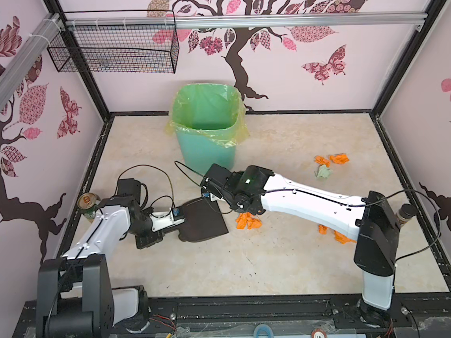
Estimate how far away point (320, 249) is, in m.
0.877
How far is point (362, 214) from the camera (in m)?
0.473
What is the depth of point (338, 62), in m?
1.114
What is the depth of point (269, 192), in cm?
54.1
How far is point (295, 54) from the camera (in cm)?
107.7
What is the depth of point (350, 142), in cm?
115.4
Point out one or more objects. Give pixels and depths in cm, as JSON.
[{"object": "orange scrap", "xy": [321, 161], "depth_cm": 106.3}, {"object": "black wire mesh basket", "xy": [148, 48], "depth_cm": 81.4}, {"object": "orange scrap", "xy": [341, 158], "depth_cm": 107.8}, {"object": "green scrap right side", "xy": [323, 171], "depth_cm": 103.0}]
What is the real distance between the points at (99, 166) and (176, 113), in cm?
40.9
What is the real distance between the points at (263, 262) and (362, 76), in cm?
82.8
